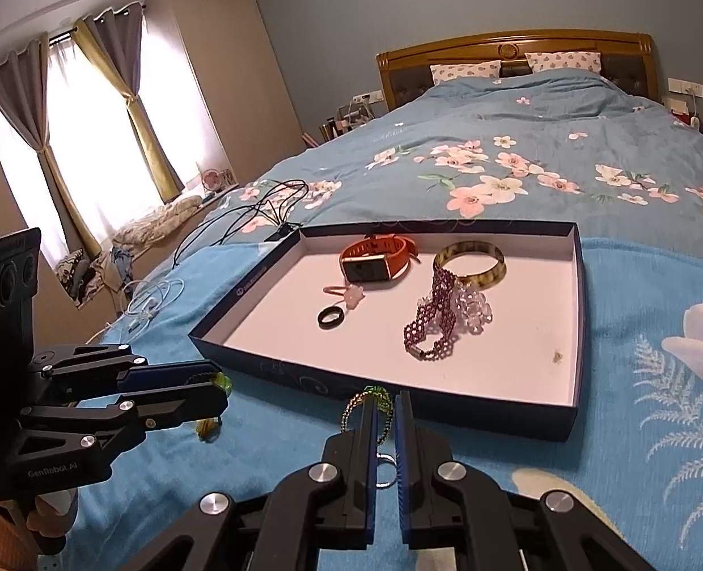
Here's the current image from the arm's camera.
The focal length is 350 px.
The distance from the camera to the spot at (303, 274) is 0.372 meters.
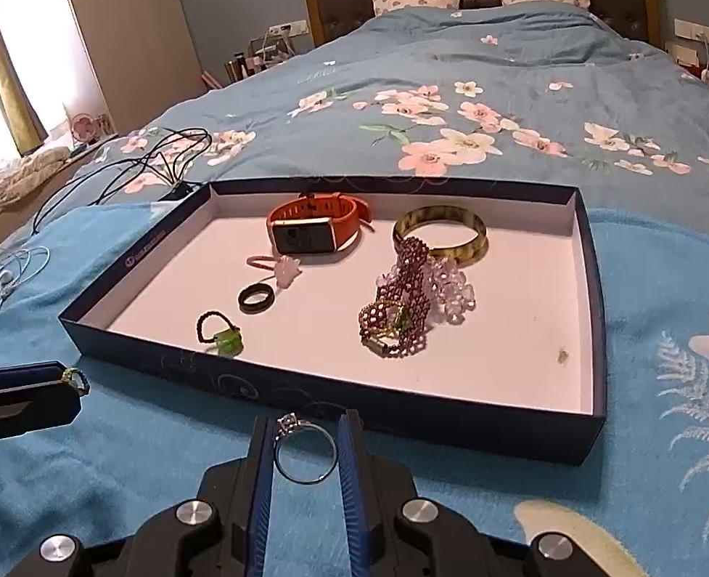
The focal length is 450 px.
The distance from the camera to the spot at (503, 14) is 1.528 meters.
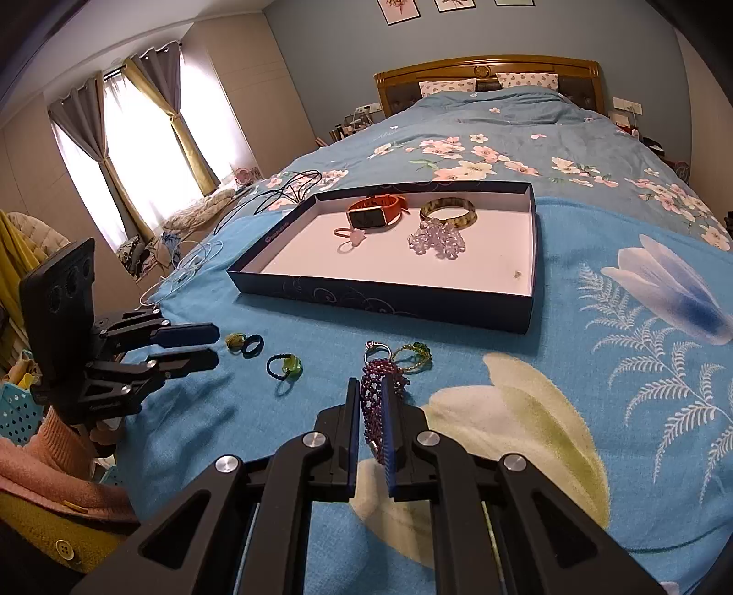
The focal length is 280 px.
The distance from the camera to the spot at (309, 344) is 0.213 meters.
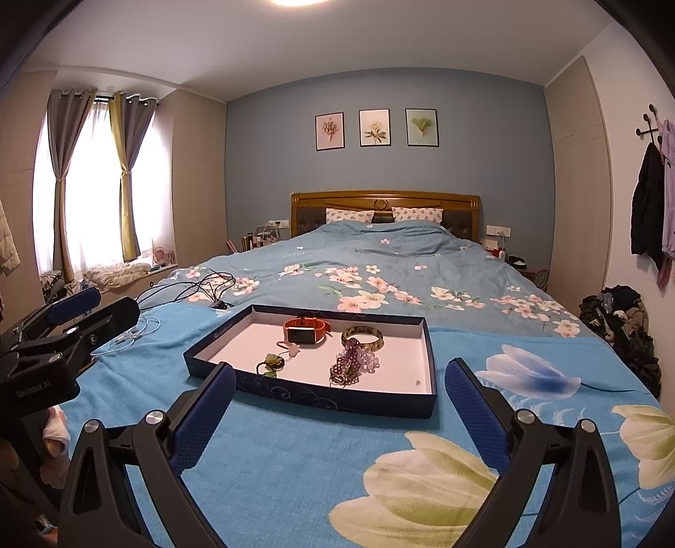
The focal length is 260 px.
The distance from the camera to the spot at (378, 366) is 0.319 meters.
